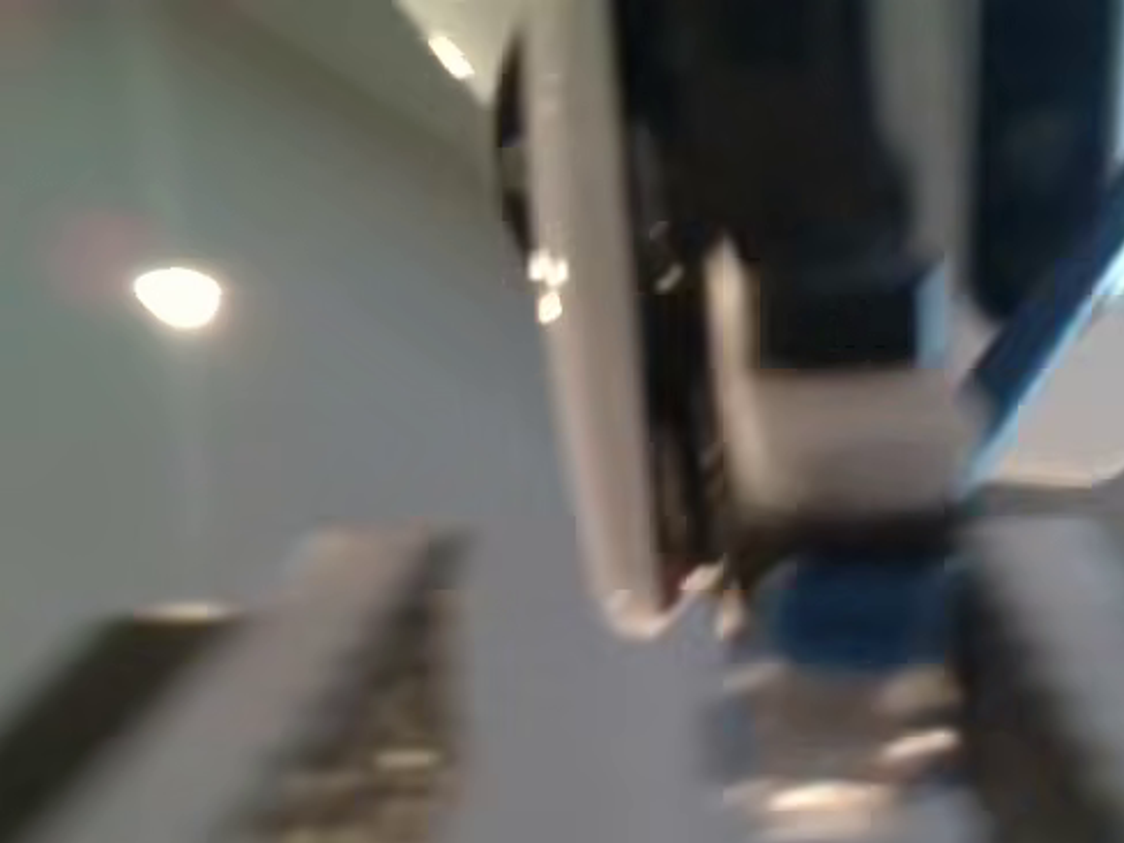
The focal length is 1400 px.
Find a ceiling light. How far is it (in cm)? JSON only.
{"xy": [178, 291], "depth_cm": 195.9}
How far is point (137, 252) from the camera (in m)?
1.92
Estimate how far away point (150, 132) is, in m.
1.96
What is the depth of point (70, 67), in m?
1.87
